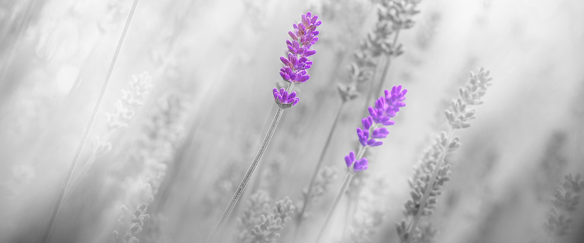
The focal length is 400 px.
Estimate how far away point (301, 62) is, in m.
0.181
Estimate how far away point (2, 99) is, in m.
0.311
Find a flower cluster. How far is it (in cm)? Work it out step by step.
Pixel: (374, 123)
Edge pixels: (348, 167), (400, 85)
Span in the image = sqrt((400 - 348)**2 + (167 - 85)**2) = 97 px
True span ~ 5.0 cm
Depth = focal length * true span / span in the image = 400 * 5.0 / 97 = 20.6 cm
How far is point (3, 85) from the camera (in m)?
0.313
